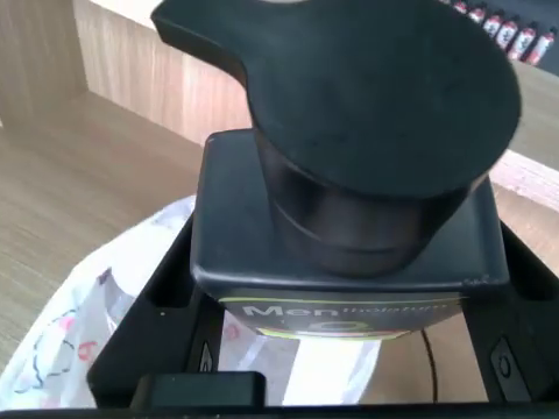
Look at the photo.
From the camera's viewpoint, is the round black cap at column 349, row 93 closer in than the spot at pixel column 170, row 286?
Yes
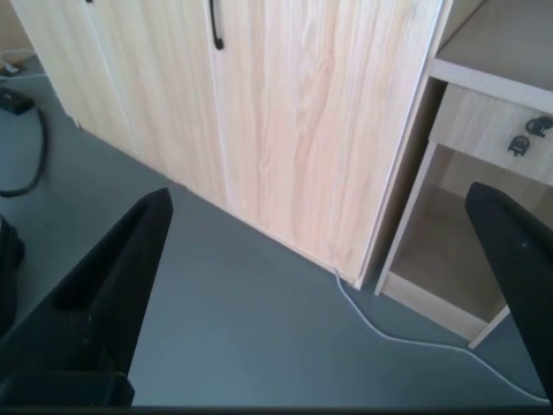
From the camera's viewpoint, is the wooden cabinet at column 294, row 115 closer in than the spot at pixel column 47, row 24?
Yes
